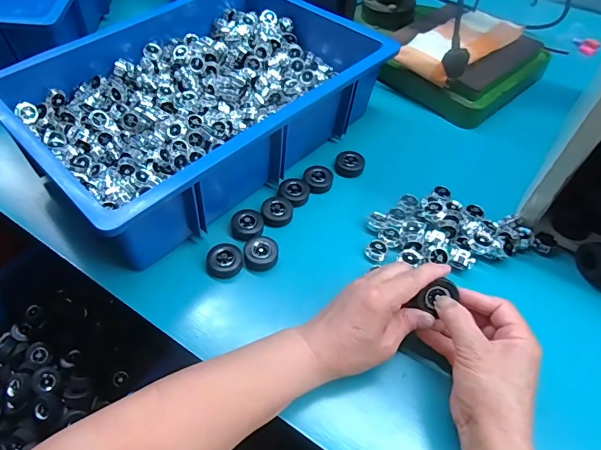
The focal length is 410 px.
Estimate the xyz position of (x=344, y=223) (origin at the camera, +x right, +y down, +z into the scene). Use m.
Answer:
(0.063, -0.003, 0.626)

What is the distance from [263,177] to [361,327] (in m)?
0.246

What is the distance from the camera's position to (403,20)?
29.33 inches

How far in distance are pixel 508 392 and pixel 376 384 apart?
0.109 metres

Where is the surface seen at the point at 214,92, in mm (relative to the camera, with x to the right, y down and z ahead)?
(-127, -195, 590)

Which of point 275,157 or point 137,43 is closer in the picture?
point 275,157

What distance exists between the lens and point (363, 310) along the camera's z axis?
34.9 centimetres

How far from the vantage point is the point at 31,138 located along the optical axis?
0.413 m

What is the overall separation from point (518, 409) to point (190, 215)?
326 mm

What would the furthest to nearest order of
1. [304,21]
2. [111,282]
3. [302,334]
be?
[304,21] → [111,282] → [302,334]

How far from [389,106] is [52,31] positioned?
21.73 inches

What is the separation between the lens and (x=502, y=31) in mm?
692

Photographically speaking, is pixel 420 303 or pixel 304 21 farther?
pixel 304 21

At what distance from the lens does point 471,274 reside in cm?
48.7

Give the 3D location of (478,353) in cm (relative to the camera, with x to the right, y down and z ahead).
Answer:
(13.6, 9.9, 34.1)

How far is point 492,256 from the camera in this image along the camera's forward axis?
47.6 cm

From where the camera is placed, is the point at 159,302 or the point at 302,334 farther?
the point at 159,302

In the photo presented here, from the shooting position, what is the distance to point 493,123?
654 mm

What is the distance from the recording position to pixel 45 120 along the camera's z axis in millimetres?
519

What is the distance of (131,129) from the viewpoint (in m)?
0.526

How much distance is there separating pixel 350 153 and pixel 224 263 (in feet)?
0.766

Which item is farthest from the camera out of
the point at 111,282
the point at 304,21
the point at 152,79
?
the point at 304,21

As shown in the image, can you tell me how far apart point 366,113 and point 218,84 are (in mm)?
231
